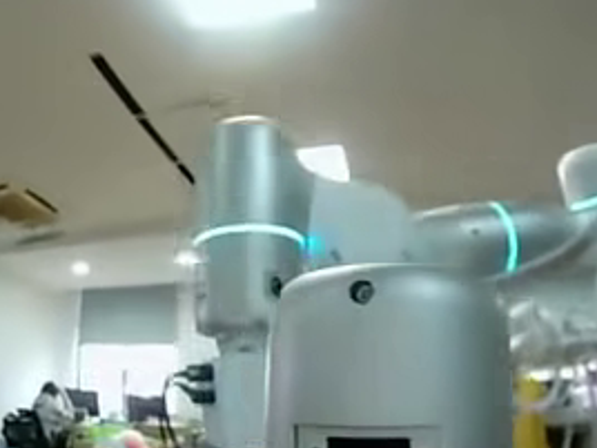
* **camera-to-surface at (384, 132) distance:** 2.98 m
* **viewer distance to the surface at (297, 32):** 2.21 m
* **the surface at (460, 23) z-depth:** 2.06 m
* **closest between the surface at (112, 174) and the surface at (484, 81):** the surface at (484, 81)
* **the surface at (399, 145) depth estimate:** 3.11 m
